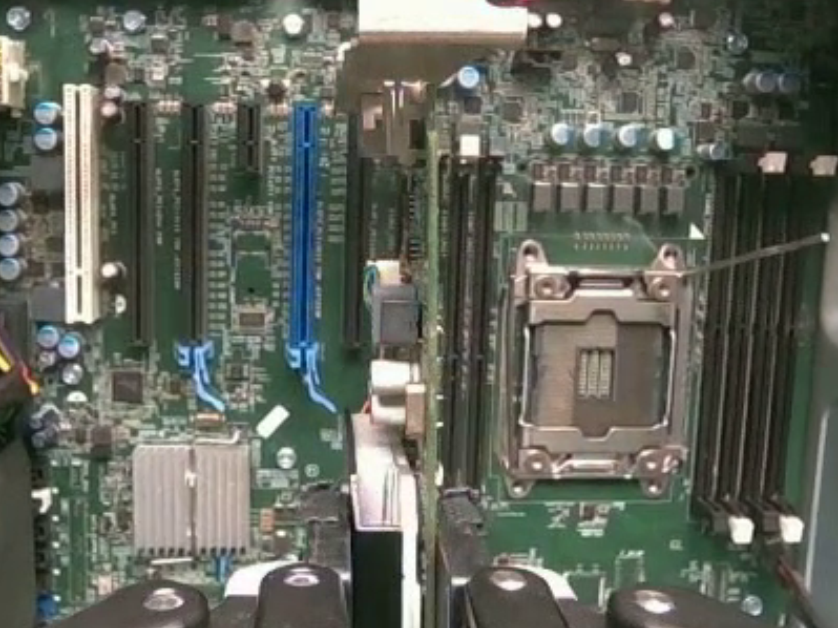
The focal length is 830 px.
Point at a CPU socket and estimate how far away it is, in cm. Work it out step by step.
Pixel: (591, 335)
Edge pixels: (591, 478), (597, 268)
Apparent size = √((597 − 591)² + (478 − 268)²) = 210 px
Actual size ≈ 8.3 cm
Distance = focal length × actual size ÷ apparent size = 830 × 8.3 ÷ 210 = 32.8 cm
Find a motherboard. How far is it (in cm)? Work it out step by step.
Pixel: (242, 286)
Edge pixels: (1, 283), (811, 283)
Apparent size = 811 − 1 = 810 px
Actual size ≈ 31.6 cm
Distance = focal length × actual size ÷ apparent size = 830 × 31.6 ÷ 810 = 32.4 cm
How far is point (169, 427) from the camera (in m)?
0.32
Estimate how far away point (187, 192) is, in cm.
30.9
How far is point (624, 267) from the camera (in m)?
0.32
